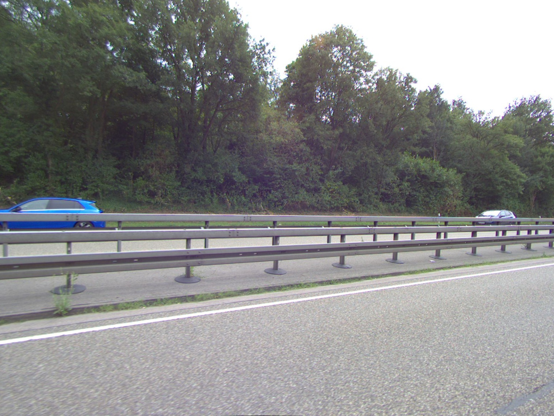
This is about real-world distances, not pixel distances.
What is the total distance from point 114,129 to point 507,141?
145 ft

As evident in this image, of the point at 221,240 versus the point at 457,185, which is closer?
the point at 221,240

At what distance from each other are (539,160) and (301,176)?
4263 centimetres

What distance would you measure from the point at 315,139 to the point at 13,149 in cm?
2357

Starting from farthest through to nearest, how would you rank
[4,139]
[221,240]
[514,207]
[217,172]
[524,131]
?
[524,131] > [514,207] > [217,172] > [4,139] > [221,240]

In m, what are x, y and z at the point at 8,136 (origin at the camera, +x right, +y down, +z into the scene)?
(-15.38, -3.95, 18.97)

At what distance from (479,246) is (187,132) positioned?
751 inches

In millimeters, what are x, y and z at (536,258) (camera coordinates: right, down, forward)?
(8328, 1570, 11276)

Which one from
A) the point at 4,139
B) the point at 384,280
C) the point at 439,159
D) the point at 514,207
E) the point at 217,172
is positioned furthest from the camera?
the point at 514,207

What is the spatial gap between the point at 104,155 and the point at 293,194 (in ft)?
49.0

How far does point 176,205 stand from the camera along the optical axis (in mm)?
23997

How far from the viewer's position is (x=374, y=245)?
350 inches

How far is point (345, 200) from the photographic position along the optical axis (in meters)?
35.0

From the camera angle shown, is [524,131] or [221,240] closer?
[221,240]

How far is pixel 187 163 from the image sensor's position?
25713 millimetres

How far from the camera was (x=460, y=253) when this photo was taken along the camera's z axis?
11402mm

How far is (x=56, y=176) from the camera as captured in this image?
2022cm

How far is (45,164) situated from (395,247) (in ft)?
66.3

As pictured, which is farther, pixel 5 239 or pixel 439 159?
pixel 439 159

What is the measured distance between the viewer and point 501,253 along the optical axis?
12.0m

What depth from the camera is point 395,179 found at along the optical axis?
37331mm

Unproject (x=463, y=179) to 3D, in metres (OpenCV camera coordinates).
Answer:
(25.12, -3.70, 46.89)

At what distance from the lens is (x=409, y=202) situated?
3991cm
